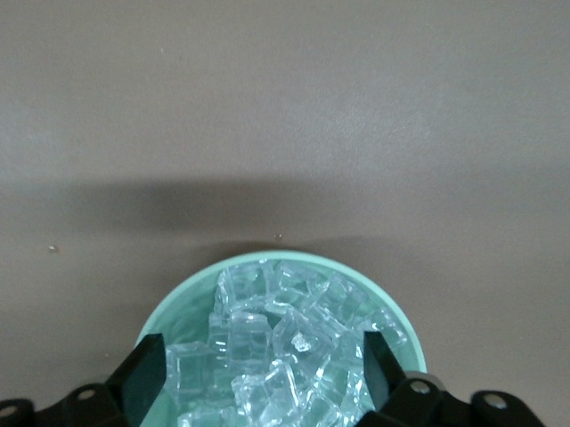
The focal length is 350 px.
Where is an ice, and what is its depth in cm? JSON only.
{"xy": [189, 360], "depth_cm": 16.9}
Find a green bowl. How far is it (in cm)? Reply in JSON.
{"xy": [179, 318], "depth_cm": 16.8}
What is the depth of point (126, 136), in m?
0.186
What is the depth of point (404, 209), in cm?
19.4
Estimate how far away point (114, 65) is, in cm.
18.1
